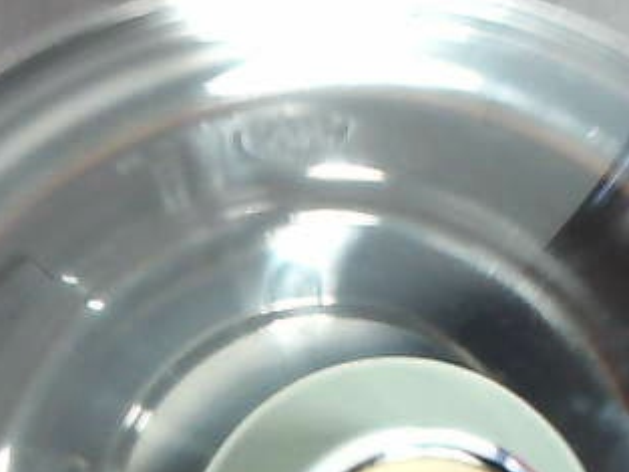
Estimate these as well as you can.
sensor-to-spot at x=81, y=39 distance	0.19 m.
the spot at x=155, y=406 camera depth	0.27 m.
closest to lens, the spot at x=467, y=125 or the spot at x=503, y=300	The spot at x=467, y=125.
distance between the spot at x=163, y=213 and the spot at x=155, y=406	0.08 m.
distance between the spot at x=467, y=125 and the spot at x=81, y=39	0.09 m.
